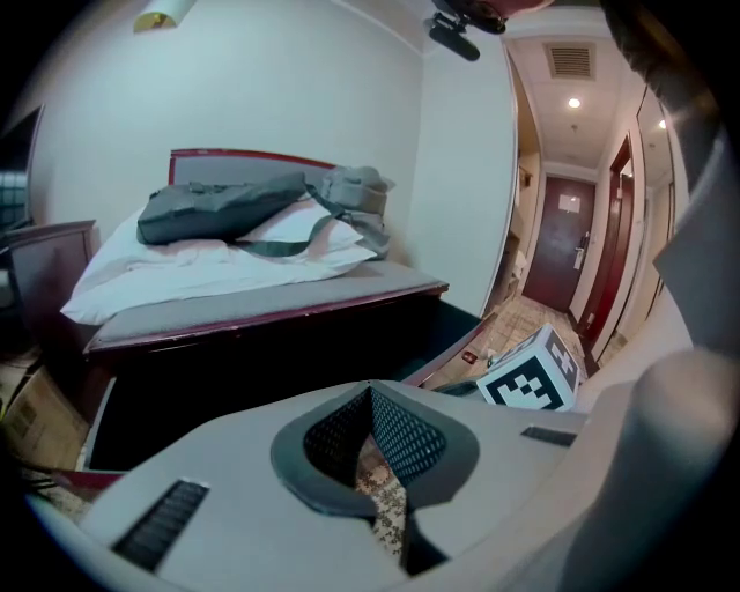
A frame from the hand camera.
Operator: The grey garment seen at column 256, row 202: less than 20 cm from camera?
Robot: no
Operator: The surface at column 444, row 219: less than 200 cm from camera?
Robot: yes
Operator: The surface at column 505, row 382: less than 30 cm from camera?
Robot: yes
